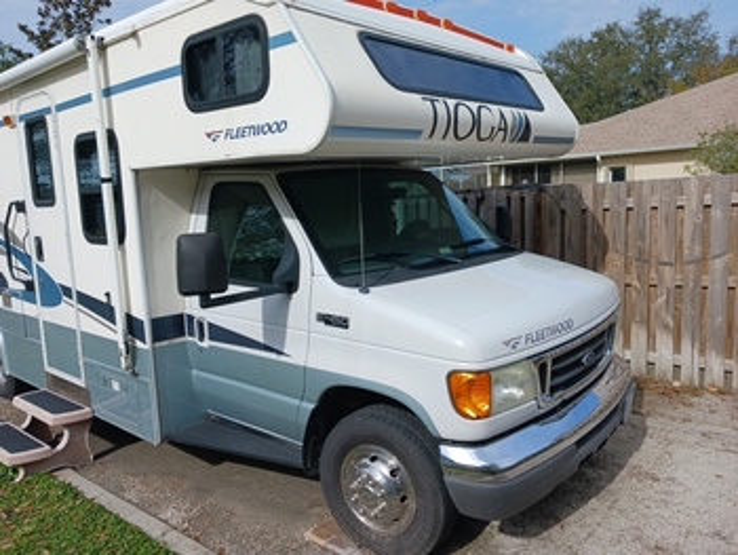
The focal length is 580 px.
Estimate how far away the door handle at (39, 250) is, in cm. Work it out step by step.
Edges: (37, 236), (40, 261)
Actual span ≈ 19.8 cm
Apparent span = √((40 − 37)² + (261 − 236)²) = 25 px
Depth = focal length × actual span ÷ apparent span = 580 × 19.8 ÷ 25 = 459.4 cm
